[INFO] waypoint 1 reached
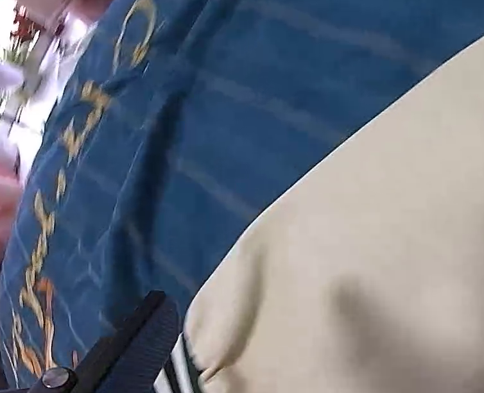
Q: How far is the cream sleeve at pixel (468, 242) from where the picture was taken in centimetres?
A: 13.4 cm
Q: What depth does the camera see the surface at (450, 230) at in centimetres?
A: 14.0 cm
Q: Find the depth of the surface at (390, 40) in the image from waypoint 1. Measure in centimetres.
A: 18.3 cm
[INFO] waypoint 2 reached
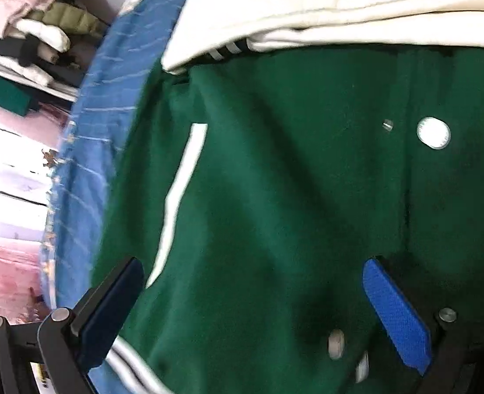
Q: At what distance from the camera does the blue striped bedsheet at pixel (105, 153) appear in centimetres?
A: 35.0 cm
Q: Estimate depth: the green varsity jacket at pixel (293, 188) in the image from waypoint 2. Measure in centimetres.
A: 13.8 cm
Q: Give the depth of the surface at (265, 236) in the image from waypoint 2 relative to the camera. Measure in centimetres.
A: 14.6 cm
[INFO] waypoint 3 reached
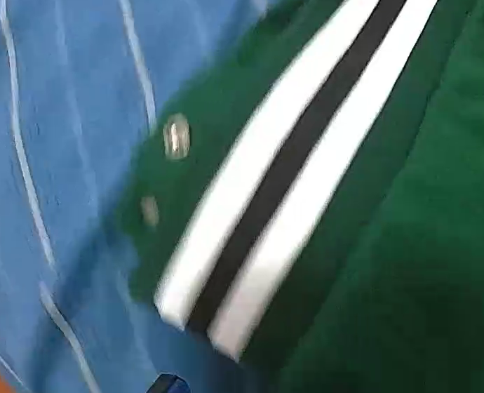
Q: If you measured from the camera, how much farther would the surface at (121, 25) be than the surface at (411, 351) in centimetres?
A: 5.5 cm
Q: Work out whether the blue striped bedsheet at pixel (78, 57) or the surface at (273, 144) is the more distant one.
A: the blue striped bedsheet at pixel (78, 57)
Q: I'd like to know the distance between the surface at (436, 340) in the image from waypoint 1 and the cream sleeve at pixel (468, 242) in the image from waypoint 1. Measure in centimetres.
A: 4.1 cm
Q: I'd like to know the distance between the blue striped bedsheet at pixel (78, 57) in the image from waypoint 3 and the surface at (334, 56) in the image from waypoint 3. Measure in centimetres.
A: 12.1 cm
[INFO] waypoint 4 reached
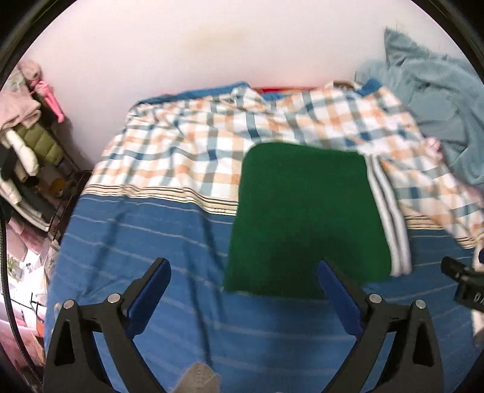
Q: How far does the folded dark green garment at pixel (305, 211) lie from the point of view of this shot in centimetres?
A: 27.5 cm
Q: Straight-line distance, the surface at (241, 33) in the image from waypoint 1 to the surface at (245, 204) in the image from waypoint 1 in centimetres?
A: 11.8 cm
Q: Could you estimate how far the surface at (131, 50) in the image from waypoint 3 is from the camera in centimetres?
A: 19.0 cm
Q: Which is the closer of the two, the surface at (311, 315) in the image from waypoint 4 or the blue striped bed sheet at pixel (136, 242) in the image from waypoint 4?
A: the surface at (311, 315) in the image from waypoint 4
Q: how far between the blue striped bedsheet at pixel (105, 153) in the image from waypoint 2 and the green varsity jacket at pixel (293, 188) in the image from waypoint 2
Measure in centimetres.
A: 31.4 cm
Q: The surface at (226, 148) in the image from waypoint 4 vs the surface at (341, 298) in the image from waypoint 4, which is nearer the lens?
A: the surface at (341, 298) in the image from waypoint 4
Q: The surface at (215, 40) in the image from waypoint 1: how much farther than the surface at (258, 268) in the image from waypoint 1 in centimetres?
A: 7.1 cm
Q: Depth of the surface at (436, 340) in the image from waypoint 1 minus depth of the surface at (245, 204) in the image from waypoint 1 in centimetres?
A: -8.2 cm
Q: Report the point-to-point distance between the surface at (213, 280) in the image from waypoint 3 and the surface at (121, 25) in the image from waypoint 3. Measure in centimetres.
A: 13.1 cm
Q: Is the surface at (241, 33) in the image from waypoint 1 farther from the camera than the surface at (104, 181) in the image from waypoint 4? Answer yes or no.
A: no
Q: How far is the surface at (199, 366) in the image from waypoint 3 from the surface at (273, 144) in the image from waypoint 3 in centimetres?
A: 8.6 cm
